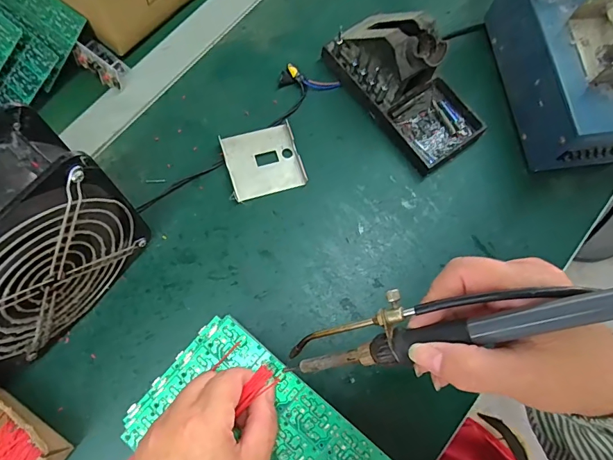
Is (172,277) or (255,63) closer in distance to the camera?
(172,277)

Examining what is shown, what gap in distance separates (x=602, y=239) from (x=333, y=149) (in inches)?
49.04

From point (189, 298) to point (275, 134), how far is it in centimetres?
17.6

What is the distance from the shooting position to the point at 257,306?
0.36m

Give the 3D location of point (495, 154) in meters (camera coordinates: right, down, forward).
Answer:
(0.184, -0.071, 0.429)

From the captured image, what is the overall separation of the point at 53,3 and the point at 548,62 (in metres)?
0.46

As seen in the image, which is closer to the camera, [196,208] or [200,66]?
[196,208]

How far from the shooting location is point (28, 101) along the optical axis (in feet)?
1.31

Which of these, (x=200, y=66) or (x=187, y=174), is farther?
(x=200, y=66)

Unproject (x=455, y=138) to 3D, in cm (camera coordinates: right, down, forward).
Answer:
(14.1, -8.5, 42.0)

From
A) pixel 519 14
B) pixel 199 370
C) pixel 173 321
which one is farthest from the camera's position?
pixel 519 14

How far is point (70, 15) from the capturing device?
1.354 ft

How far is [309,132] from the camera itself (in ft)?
1.39

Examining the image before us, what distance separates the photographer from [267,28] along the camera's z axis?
461 millimetres

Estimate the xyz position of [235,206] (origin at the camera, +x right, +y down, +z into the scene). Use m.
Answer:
(-0.067, -0.020, 0.386)

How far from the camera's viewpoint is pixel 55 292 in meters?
0.28

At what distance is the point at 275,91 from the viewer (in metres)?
0.43

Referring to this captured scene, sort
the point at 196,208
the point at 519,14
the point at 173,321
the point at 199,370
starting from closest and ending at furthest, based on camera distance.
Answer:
the point at 199,370 < the point at 173,321 < the point at 196,208 < the point at 519,14

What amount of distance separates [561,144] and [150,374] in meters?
0.40

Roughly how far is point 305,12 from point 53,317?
1.274 feet

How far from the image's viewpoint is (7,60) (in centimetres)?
40.3

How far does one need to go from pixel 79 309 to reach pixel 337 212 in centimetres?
23.8

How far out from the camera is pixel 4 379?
12.48 inches
